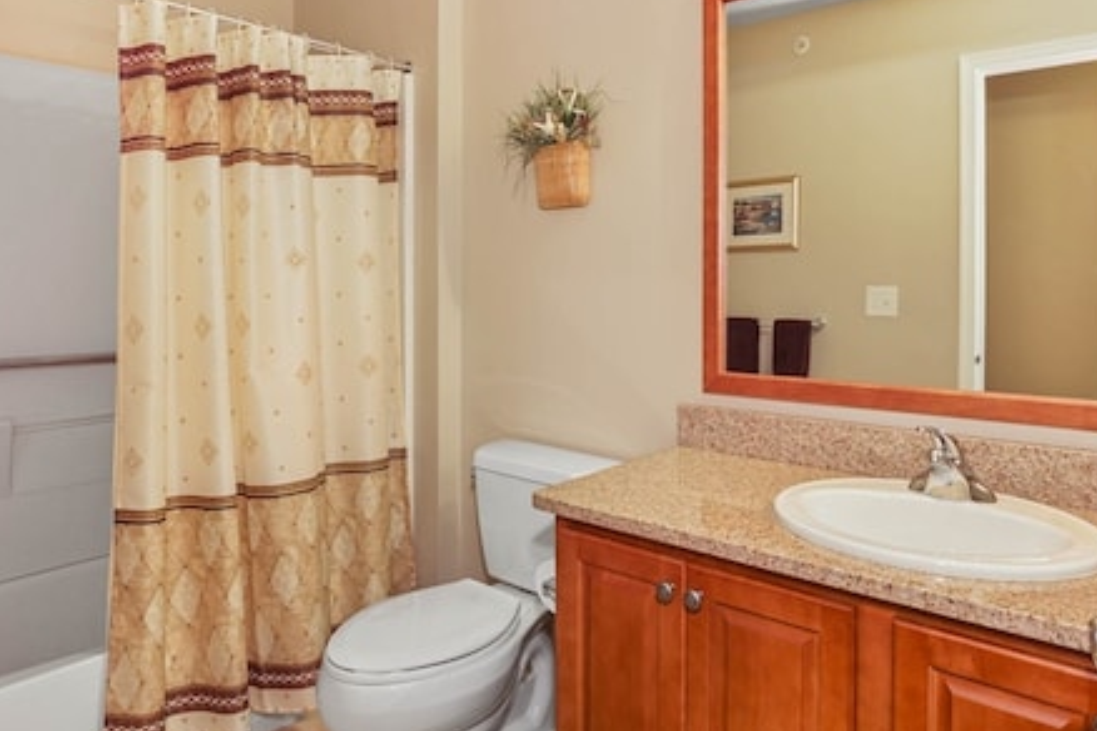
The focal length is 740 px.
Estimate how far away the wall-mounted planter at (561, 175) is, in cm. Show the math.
Opposite edges: (561, 142), (561, 210)
Physical span: about 18.1 cm
Span in pixels = 210 - 142 = 68 px
Depth = focal length * physical span / span in pixels = 740 * 18.1 / 68 = 197.0 cm
